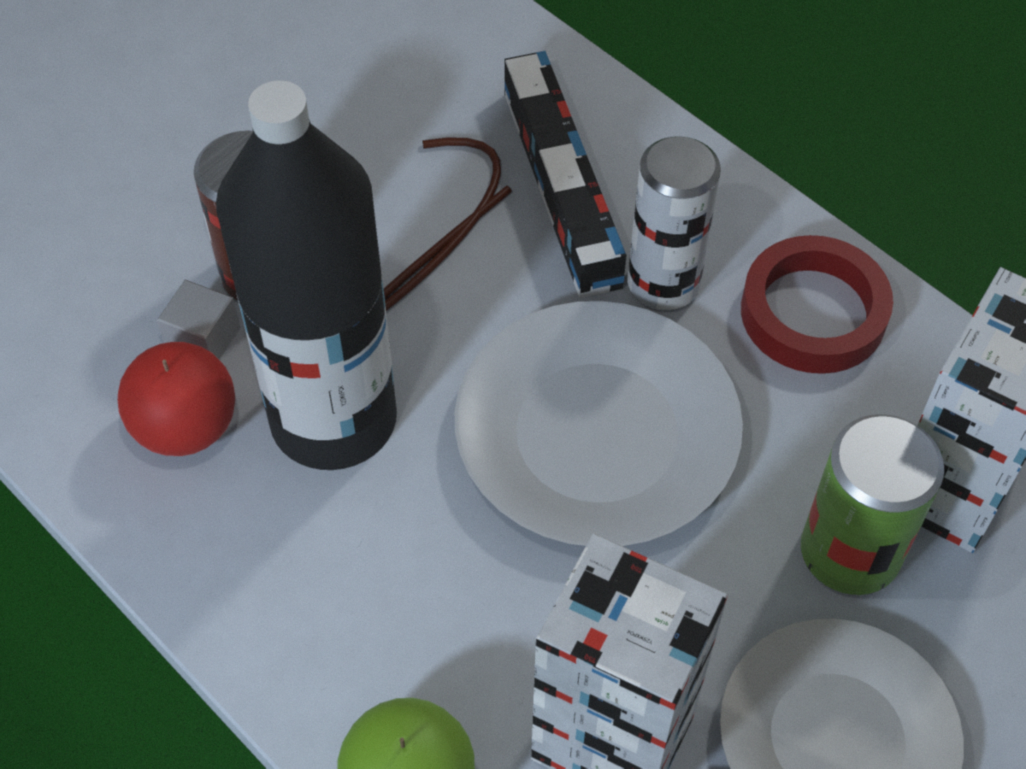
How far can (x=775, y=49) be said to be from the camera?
2469 millimetres

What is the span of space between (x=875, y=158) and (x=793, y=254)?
4.266 feet

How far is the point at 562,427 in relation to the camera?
41.79 inches

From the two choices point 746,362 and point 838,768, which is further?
point 746,362

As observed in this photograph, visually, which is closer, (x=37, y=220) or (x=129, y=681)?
(x=37, y=220)

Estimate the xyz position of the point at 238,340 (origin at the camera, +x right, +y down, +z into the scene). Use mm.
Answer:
(-195, -31, 1104)

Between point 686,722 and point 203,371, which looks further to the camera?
point 203,371

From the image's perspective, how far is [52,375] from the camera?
1.087 m

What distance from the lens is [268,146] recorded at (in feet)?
2.682

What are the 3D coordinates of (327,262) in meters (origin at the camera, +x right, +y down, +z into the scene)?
(-0.103, -0.067, 0.862)

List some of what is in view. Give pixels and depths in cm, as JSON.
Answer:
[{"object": "box", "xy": [980, 414], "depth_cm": 90.4}, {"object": "cube", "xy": [199, 318], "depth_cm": 106.7}]

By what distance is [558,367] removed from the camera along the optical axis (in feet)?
3.566

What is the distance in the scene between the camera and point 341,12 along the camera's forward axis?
128.1 centimetres

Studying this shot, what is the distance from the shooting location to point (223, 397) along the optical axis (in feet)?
3.342

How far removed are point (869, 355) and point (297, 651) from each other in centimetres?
44.6

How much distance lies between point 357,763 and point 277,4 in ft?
2.228

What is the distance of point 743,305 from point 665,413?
0.104 meters

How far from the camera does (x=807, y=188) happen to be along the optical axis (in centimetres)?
231.4
